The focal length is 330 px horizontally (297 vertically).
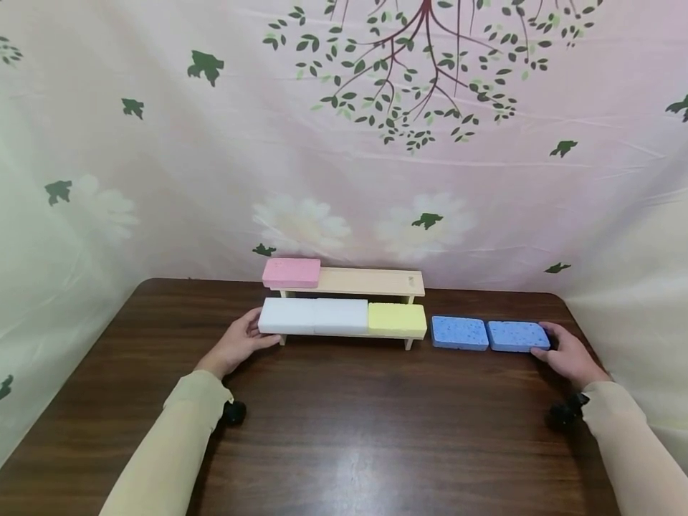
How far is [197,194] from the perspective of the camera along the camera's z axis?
1.923 ft

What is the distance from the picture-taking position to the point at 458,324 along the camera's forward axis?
0.673 meters

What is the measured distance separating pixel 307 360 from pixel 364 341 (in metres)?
0.121

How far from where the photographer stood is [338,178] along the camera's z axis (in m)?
0.505

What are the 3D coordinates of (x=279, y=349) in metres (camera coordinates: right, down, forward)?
(-0.129, 0.204, 0.670)

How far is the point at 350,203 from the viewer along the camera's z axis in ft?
1.795

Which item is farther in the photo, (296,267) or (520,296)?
(520,296)

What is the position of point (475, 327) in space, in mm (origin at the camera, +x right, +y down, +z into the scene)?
(271, 158, 667)

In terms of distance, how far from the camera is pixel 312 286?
0.633 meters

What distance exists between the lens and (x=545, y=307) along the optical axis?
0.757m

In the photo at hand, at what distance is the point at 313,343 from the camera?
0.674 meters

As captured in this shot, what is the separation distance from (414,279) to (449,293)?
168 millimetres

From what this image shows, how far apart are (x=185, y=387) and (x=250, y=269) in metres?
0.304

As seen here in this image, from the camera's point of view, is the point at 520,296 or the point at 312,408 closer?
the point at 312,408

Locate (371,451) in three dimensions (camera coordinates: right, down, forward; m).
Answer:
(0.042, 0.334, 0.513)

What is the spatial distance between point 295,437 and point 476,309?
47.3 centimetres

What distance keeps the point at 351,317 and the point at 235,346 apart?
0.209 metres

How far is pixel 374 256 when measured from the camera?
0.665 metres

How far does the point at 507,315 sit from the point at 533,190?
1.093 feet

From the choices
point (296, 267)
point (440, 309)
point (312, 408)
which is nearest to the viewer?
point (312, 408)

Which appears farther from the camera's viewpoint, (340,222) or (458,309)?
(458,309)

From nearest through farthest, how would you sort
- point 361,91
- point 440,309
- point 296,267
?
1. point 361,91
2. point 296,267
3. point 440,309

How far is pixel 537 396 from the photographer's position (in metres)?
0.584
